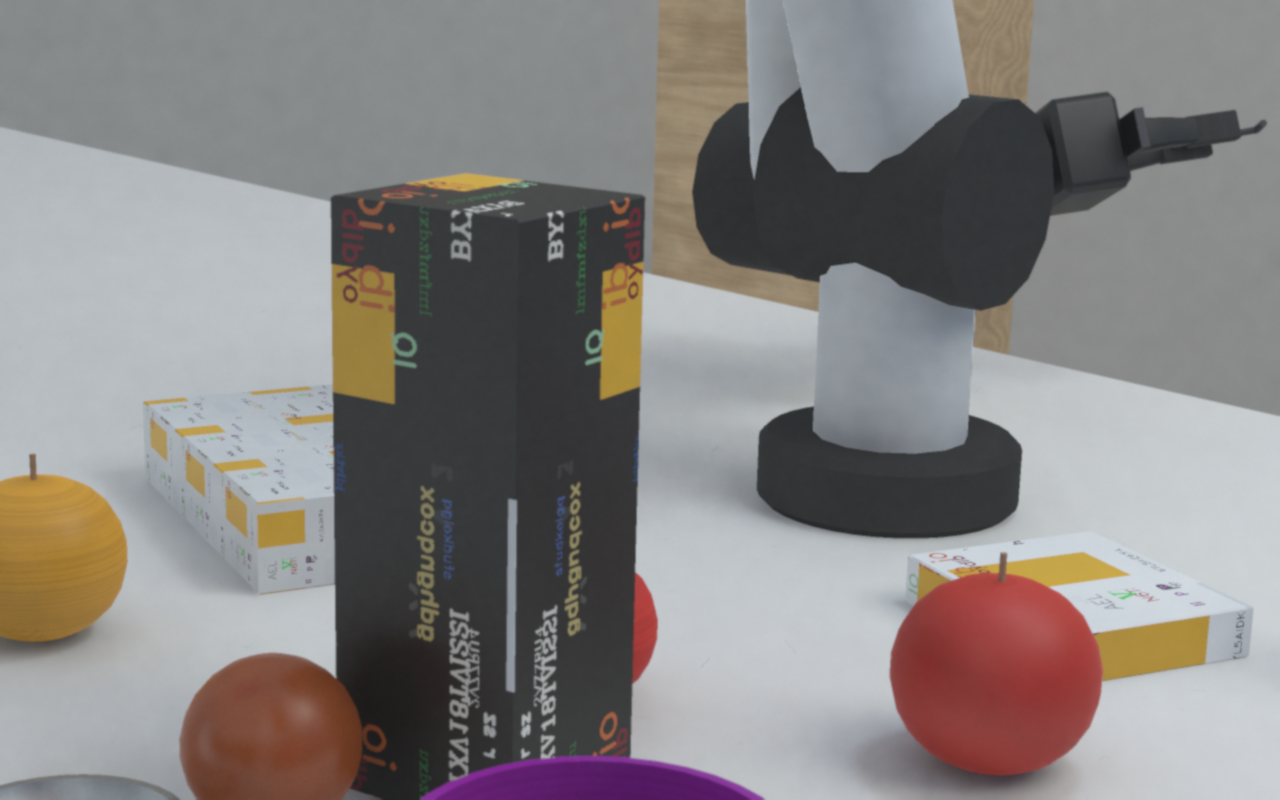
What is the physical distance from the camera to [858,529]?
0.966 m

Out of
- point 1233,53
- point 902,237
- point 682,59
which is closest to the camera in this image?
point 902,237

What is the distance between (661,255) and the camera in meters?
2.670

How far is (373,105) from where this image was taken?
3.781m

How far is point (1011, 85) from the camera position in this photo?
2.341 m

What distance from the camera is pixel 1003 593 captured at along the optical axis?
2.284ft

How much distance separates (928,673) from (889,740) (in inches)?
2.28

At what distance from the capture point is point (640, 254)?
66.3 cm

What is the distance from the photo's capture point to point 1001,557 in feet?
2.304

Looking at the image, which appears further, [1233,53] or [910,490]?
[1233,53]

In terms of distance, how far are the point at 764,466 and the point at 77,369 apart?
473 mm

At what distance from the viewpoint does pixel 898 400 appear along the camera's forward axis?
0.976 m

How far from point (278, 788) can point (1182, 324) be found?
112.32 inches

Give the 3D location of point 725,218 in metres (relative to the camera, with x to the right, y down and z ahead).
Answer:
(0.049, -0.104, 1.186)

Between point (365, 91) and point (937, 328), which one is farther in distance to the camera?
point (365, 91)

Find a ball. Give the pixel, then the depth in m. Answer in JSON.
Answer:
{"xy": [271, 732], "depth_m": 0.625}

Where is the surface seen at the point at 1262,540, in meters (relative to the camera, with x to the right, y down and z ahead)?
(0.294, 0.066, 0.979)

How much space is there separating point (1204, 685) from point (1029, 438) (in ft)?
1.195
